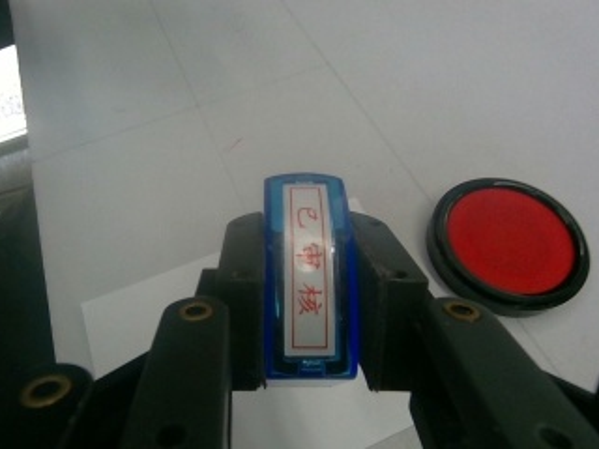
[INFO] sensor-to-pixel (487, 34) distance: 29 centimetres
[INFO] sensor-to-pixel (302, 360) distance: 8 centimetres
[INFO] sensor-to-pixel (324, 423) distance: 17 centimetres
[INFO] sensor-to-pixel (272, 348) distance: 8 centimetres
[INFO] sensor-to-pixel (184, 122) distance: 25 centimetres
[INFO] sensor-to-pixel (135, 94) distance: 26 centimetres
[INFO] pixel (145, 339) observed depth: 18 centimetres
